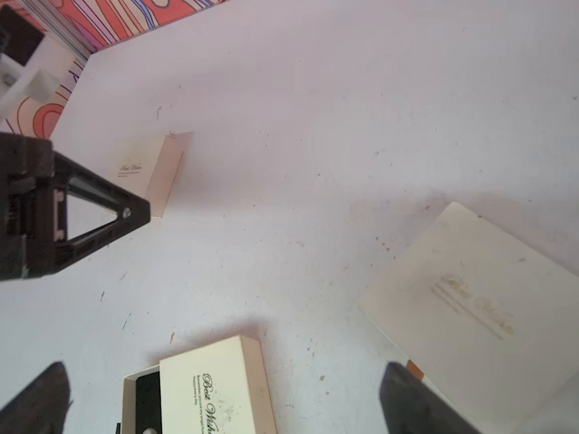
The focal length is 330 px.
Along the optical axis, what's the offset from the surface at (427,415) to the surface at (274,106) in millimetres? A rough figure will do.

Depth difference is 306 millimetres.

How far away does the surface at (52,398) sit from the point where this was shot in millimetres? A rough figure will do.

Roughly 76 millimetres.

Along the viewing direction, how far away is the surface at (484,165) in millimetres? A rough figure will do.

Maybe 286 millimetres.

Which sits further from the lens, the surface at (107,402) or the surface at (436,10)?

Probably the surface at (436,10).

what's the real distance the surface at (392,232) to the surface at (52,398)
Use millimetres. A rough figure will do.

Best guess: 256 millimetres.

